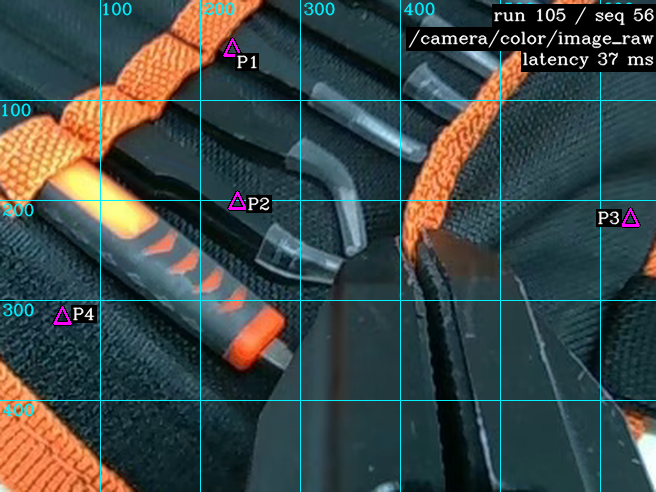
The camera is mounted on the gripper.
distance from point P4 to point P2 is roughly 34 millimeters
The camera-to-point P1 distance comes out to 138 millimeters.
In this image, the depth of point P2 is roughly 121 millimeters.
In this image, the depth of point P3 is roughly 126 millimeters.
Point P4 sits 100 millimeters from the camera.
